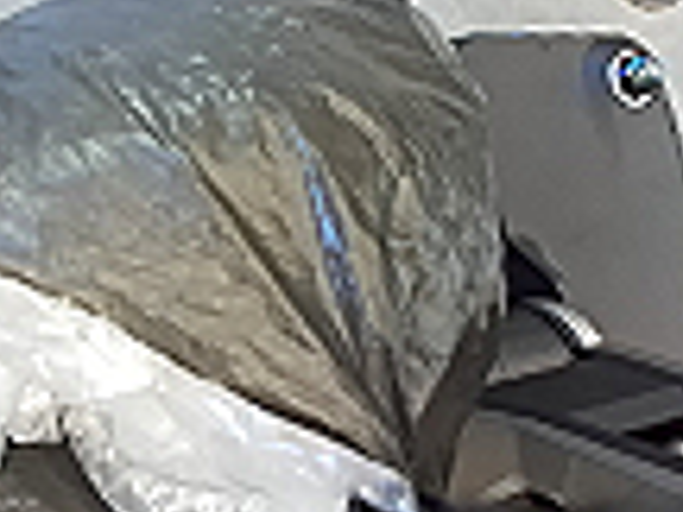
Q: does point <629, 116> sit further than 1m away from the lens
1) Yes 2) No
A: 2
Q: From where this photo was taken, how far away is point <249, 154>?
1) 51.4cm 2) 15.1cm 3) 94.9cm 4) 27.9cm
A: 2
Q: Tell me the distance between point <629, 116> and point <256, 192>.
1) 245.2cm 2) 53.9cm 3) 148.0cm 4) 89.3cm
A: 2
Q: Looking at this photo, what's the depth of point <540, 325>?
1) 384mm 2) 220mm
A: 1
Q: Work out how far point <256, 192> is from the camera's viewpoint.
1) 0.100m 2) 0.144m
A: 2
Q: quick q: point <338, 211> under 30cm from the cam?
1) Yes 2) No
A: 1
